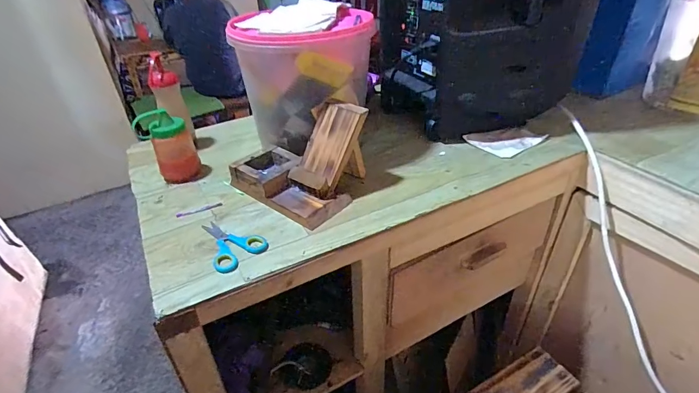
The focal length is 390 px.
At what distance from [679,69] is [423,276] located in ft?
2.298

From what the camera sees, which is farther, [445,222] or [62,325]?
[62,325]

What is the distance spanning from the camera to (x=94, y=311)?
5.813ft

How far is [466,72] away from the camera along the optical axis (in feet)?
2.396

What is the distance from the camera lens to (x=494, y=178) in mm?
684

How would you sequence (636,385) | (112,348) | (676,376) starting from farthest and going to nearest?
(112,348) → (636,385) → (676,376)

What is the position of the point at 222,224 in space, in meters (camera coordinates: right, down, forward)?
(-0.199, 0.044, 0.598)

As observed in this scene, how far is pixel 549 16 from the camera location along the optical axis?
68.7cm

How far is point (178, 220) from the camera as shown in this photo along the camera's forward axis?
61.5 cm

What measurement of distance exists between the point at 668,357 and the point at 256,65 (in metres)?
0.910

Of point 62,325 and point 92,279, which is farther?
point 92,279

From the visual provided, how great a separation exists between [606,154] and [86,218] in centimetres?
251.0

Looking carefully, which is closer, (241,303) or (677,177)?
(241,303)

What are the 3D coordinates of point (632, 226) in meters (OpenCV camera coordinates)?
(0.509, 0.054, 0.720)

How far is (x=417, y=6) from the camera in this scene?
768mm

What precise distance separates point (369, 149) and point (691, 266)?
579 mm

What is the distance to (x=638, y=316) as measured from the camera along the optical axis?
766 mm

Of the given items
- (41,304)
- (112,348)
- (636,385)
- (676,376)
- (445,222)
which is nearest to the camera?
(445,222)

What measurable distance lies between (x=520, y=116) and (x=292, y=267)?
556mm

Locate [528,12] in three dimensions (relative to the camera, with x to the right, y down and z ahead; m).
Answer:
(0.305, -0.315, 0.678)

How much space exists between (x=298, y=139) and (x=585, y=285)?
2.247ft

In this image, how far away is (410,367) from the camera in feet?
2.935

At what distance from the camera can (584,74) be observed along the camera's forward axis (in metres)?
0.881
